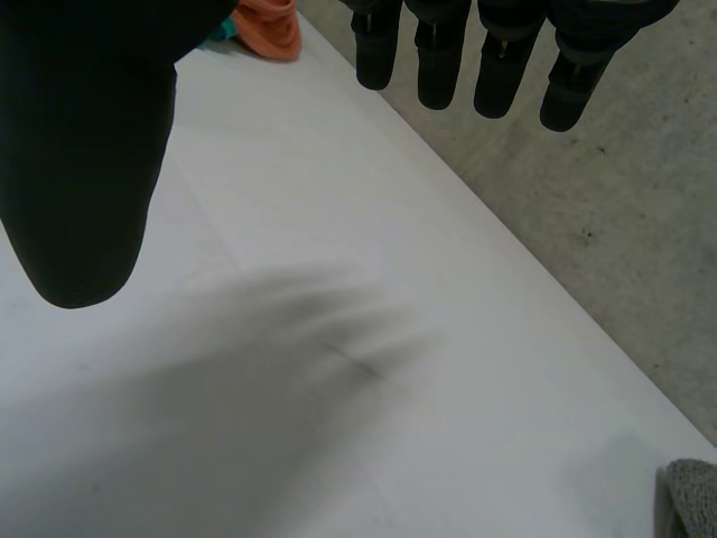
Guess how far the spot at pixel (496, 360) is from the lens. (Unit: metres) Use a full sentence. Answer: The camera sees the spot at pixel (496, 360) at a depth of 0.345 metres.
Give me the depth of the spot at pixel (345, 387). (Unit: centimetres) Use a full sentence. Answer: The camera is separated from the spot at pixel (345, 387) by 22.6 centimetres.
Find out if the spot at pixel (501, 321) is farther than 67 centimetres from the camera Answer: no
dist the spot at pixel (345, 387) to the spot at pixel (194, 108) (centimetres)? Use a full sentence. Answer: distance from the spot at pixel (345, 387) to the spot at pixel (194, 108) is roughly 24.0 centimetres
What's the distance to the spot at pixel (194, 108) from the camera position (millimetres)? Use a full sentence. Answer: Along the camera's viewing axis, the spot at pixel (194, 108) is 332 millimetres out.
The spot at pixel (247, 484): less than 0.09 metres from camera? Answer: no
